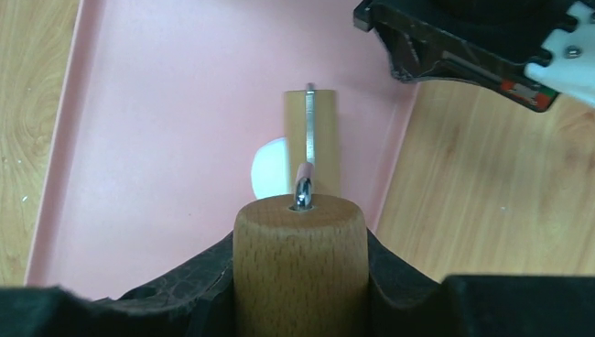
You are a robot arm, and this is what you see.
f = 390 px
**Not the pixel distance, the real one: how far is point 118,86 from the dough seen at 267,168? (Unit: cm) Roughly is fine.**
The segment joining point 118,86 and the dough seen at 267,168 has a length of 11 centimetres.

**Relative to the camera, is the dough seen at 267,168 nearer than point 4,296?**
No.

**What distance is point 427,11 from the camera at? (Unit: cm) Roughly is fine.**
The depth of point 427,11 is 17 centimetres.

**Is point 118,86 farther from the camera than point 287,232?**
Yes.

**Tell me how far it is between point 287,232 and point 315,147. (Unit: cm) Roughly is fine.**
The estimated distance from point 315,147 to point 287,232 is 14 centimetres.

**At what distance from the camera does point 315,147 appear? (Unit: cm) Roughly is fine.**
Measured from the camera, point 315,147 is 22 centimetres away.

